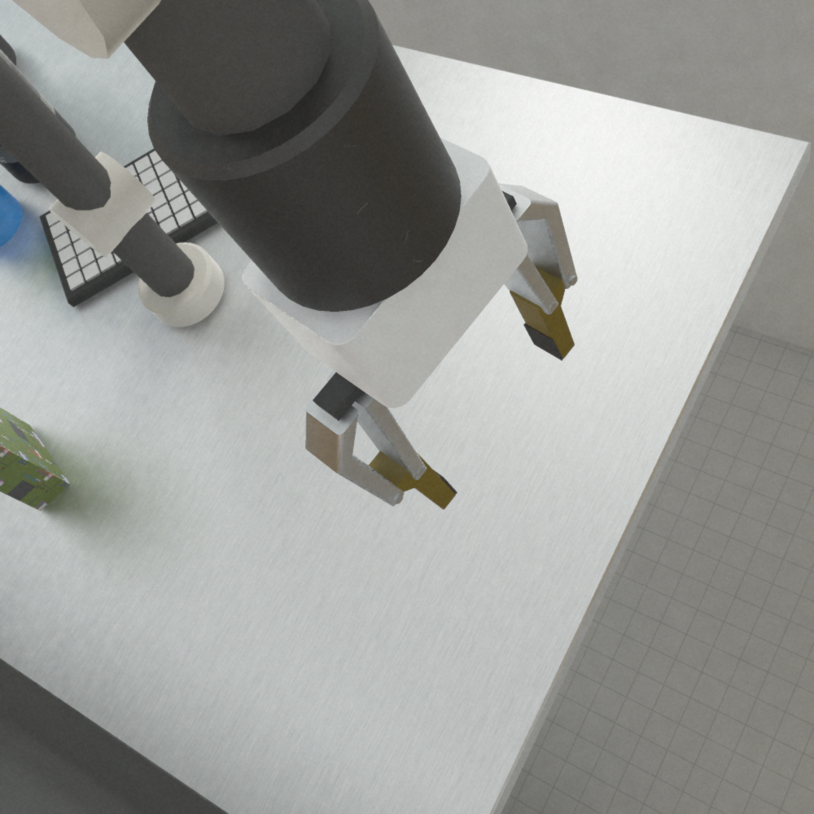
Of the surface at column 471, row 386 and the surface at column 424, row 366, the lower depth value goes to the surface at column 424, row 366.
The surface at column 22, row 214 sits 114 cm from the camera.
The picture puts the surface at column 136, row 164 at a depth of 109 cm.
